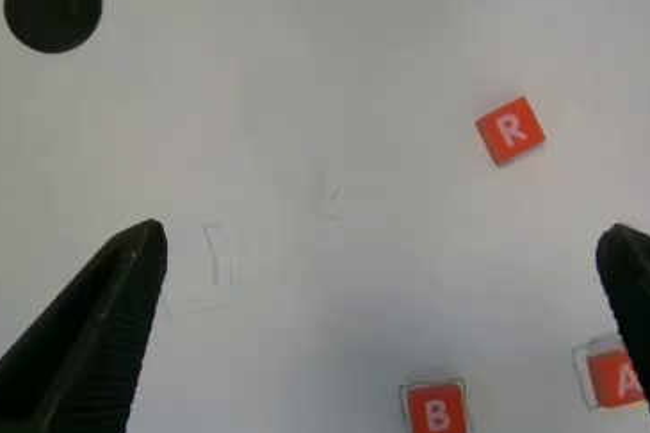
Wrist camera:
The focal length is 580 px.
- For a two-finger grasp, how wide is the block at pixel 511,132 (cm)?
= 3.2
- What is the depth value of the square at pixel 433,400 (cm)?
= 33.1
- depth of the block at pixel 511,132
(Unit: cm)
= 33.6
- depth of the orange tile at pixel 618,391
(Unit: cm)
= 33.4
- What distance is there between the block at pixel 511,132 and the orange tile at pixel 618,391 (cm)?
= 16.3
